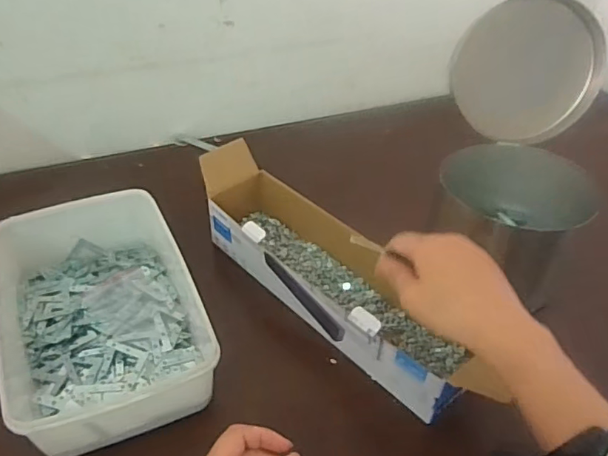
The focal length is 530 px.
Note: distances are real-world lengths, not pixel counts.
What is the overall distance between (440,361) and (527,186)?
0.855ft

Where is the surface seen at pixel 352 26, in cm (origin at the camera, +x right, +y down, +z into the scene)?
(7.4, -31.6, 87.2)

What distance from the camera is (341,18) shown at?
857 millimetres

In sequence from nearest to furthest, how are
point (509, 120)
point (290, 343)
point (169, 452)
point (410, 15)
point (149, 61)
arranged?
point (169, 452) < point (290, 343) < point (509, 120) < point (149, 61) < point (410, 15)

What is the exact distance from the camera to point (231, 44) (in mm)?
806

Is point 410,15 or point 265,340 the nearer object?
point 265,340

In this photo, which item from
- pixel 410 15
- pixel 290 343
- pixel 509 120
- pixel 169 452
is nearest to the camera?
pixel 169 452

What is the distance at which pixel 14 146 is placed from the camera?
767 mm

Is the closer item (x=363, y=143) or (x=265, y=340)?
(x=265, y=340)

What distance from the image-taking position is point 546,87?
620 millimetres

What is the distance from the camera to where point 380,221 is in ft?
3.075

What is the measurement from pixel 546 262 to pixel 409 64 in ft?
1.636

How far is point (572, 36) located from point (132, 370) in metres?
0.564

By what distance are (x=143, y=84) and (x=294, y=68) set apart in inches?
9.48

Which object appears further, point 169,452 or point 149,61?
point 149,61

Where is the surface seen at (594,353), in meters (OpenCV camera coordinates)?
(0.388, 0.170, 0.736)

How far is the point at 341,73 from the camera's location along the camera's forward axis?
3.011 ft

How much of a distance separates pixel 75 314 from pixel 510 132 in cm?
51.9

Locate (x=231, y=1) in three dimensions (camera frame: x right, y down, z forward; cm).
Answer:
(-10.4, -31.8, 77.0)

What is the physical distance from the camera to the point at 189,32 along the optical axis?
77.2 cm

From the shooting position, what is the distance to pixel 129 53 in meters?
0.772

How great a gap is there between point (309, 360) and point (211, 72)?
0.491 meters

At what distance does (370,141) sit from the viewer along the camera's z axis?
35.52 inches
